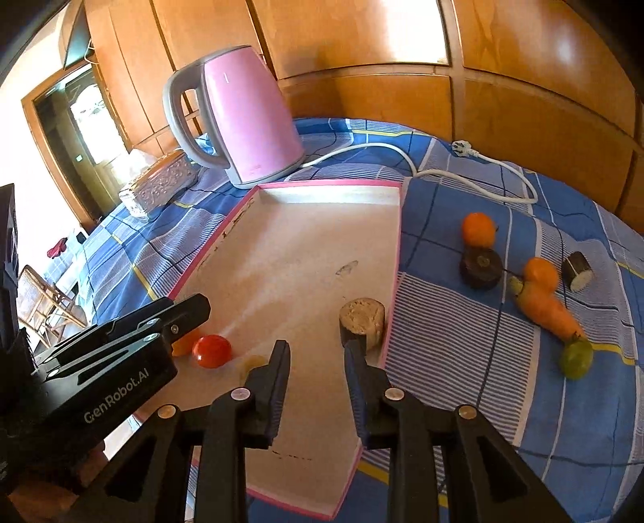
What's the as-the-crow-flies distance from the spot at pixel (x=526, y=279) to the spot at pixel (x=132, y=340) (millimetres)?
About 282 millimetres, straight-line.
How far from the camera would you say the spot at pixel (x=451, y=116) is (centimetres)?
It's 31.1 centimetres away.
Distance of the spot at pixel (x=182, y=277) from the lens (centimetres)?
Maybe 21.2 centimetres.
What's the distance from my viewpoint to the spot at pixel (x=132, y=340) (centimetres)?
Its depth is about 8.5 centimetres.
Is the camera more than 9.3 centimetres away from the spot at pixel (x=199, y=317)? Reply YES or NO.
YES
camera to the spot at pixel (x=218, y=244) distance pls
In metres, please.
It's about 0.255 metres away.
